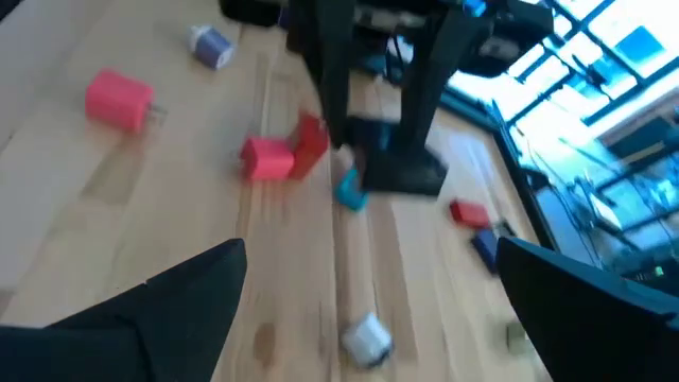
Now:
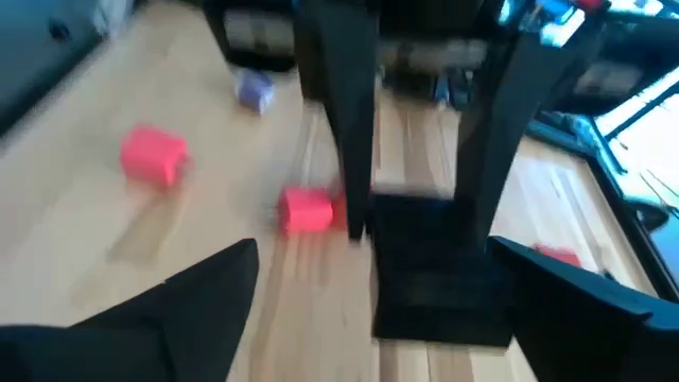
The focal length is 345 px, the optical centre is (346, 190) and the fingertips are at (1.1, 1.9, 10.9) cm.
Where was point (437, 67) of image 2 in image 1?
[391, 27]
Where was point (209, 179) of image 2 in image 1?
[174, 128]
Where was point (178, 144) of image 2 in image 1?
[145, 91]
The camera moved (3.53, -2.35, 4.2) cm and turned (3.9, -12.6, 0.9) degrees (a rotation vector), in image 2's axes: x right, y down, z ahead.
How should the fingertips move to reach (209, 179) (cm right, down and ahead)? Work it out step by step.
Match in image 1: (174, 128)
Lens distortion: small
Corrected for the turn = (174, 128) rotated by (-3.9, 12.6, -0.9) degrees = (261, 158)
Parallax in x = 261 - 209 = 52 px
Pixels from centre = 261 - 346 = -85 px
Depth = (focal length · move right - pixels from centre · move ahead) / parallax = (345 · 3.53 - (-85) · 4.2) / 52 = (1217.85 - (-357)) / 52 = 1574.85 / 52 = 30.3 cm
Right of the camera = (x - centre x) · depth / focal length = (209 - 346) · 30.3 / 345 = -12.0 cm
Down from the camera = (y - centre y) · depth / focal length = (179 - 190) · 30.3 / 345 = -1.0 cm
Offset = (right, down, depth) - fingertips = (-12.0, -1.0, 30.3) - (1.1, 1.9, 10.9) = (-13.1, -2.9, 19.4) cm
Is that point where the fingertips would close? no
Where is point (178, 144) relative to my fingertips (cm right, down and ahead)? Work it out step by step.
Match in image 1: (145, 91)
Lens distortion: small
Corrected for the turn = (145, 91) rotated by (-3.9, 12.6, -0.9) degrees = (237, 126)
Parallax in x = 237 - 178 = 59 px
Pixels from centre = 237 - 346 = -109 px
Depth = (focal length · move right - pixels from centre · move ahead) / parallax = (345 · 3.53 - (-109) · 4.2) / 59 = (1217.85 - (-457.8)) / 59 = 1675.65 / 59 = 28.4 cm
Right of the camera = (x - centre x) · depth / focal length = (178 - 346) · 28.4 / 345 = -13.8 cm
Down from the camera = (y - centre y) · depth / focal length = (144 - 190) · 28.4 / 345 = -3.8 cm
Offset = (right, down, depth) - fingertips = (-13.8, -3.8, 28.4) - (1.1, 1.9, 10.9) = (-14.9, -5.7, 17.5) cm
Is that point where the fingertips would close? no
